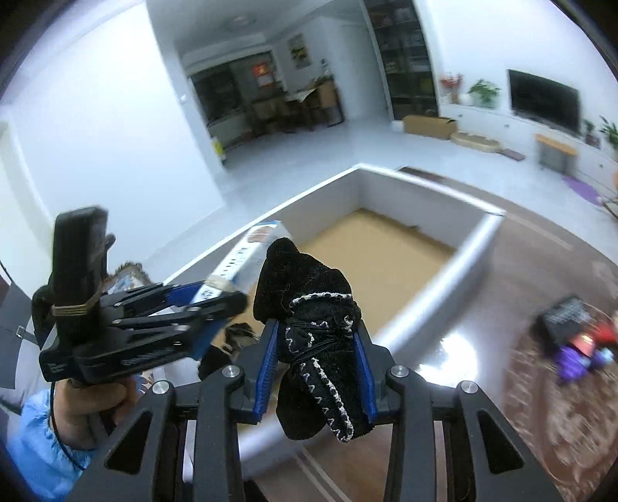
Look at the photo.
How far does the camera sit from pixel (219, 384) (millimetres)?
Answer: That's 63 millimetres.
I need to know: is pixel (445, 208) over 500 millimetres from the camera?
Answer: no
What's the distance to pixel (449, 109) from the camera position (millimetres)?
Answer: I'd estimate 2356 millimetres.
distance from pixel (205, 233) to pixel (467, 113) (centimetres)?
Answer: Around 343.0 centimetres, point to point.
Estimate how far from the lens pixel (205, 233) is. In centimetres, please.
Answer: 201.2 centimetres or so.
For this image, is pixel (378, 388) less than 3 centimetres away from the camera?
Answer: no
